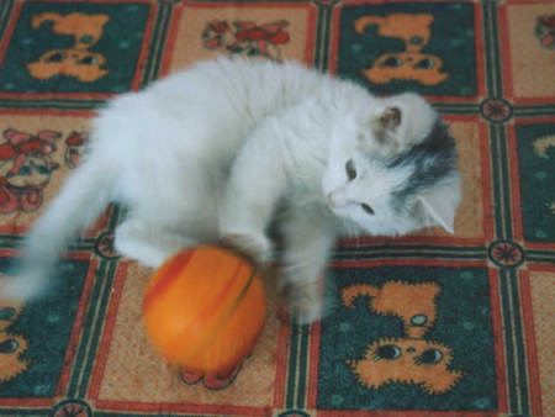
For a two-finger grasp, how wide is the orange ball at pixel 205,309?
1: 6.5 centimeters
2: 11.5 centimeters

1

